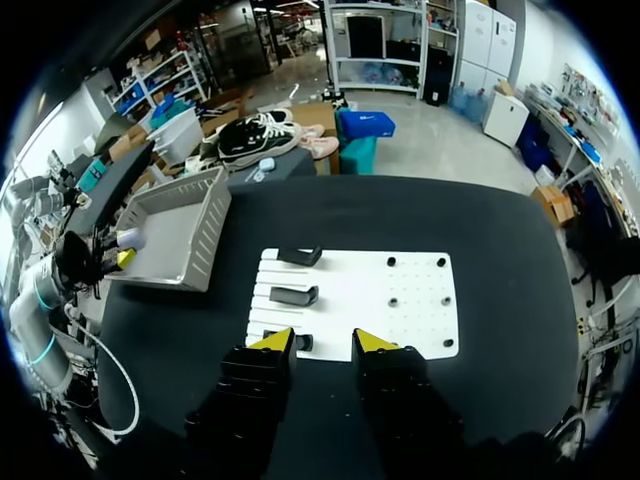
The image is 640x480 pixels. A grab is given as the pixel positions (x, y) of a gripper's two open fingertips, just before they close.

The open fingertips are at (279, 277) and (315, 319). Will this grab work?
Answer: Yes

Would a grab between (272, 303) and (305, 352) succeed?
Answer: No

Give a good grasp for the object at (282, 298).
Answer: [[295, 313], [297, 285]]

